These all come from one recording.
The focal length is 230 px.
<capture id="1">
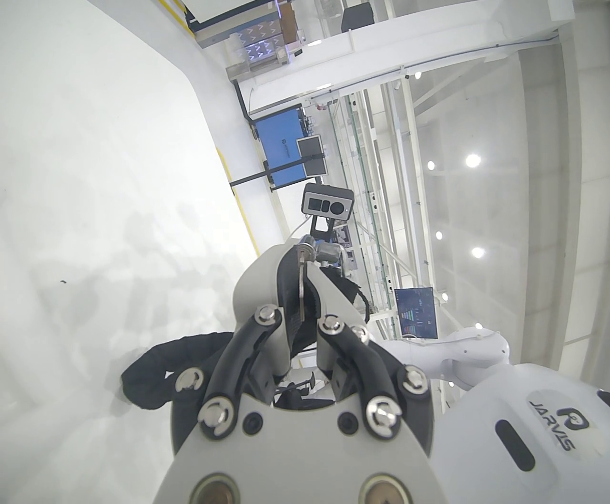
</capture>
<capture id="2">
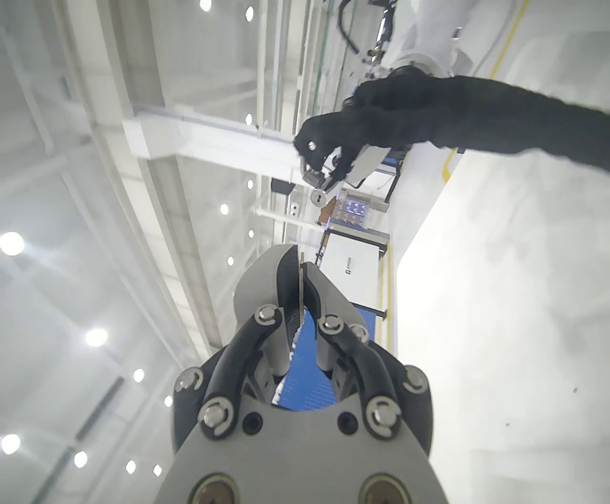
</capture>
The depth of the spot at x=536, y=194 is 0.3 m.
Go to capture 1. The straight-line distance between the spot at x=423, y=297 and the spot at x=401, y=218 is 2.4 m.
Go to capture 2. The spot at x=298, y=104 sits 5.0 m from the camera.
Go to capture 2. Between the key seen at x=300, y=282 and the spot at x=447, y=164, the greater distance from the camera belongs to the spot at x=447, y=164.
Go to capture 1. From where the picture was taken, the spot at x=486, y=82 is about 3.5 m away.
